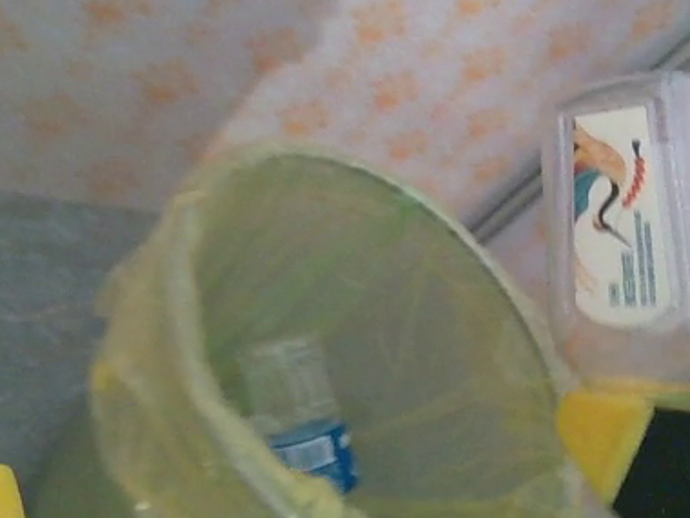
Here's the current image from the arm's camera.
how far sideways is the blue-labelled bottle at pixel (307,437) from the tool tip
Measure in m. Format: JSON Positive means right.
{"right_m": -0.044}
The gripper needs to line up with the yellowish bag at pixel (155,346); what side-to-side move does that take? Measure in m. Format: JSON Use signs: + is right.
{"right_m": -0.086}
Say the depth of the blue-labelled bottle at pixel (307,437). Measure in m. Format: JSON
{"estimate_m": 0.501}
